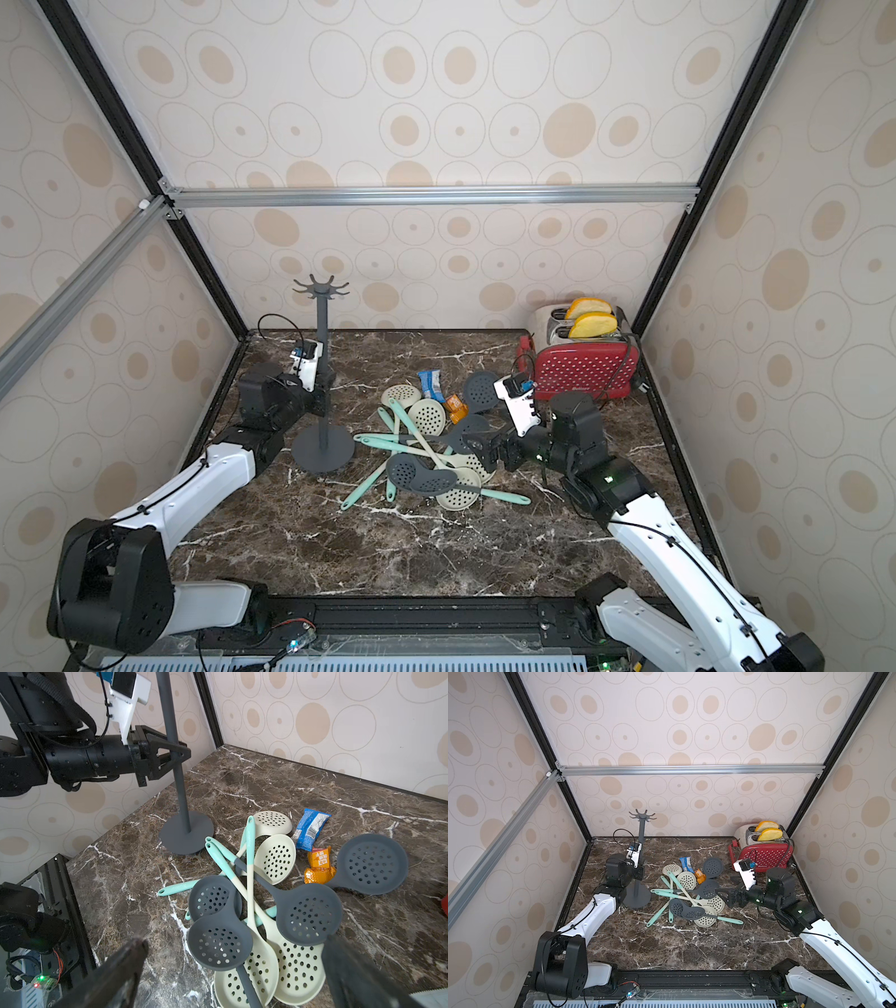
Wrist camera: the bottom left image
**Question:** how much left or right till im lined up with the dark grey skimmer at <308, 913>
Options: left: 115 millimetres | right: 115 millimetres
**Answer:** right: 115 millimetres

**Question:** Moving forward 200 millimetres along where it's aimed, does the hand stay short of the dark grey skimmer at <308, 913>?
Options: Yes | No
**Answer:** No

